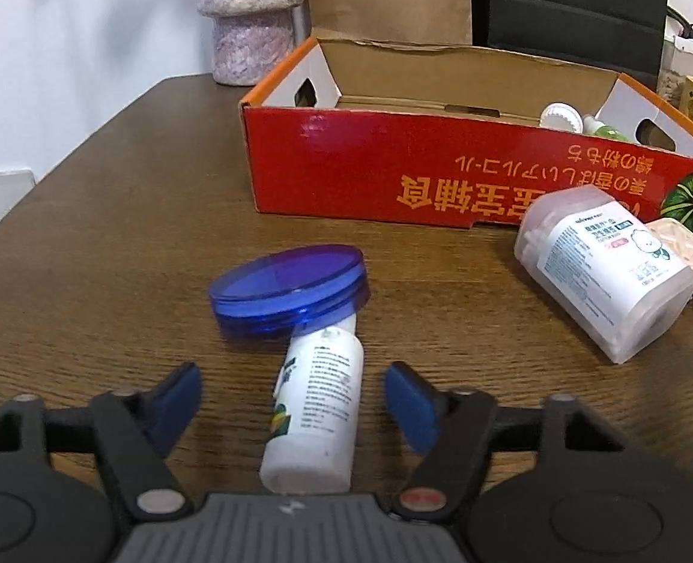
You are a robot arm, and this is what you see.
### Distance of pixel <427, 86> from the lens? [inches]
Maybe 16.3 inches.

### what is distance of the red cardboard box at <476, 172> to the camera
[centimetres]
That's 23.2 centimetres.

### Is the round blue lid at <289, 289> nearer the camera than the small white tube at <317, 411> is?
no

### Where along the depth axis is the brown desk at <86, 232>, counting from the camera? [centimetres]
The depth is 25.8 centimetres.

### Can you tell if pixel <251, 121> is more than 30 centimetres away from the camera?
no

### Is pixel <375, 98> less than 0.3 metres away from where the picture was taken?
no

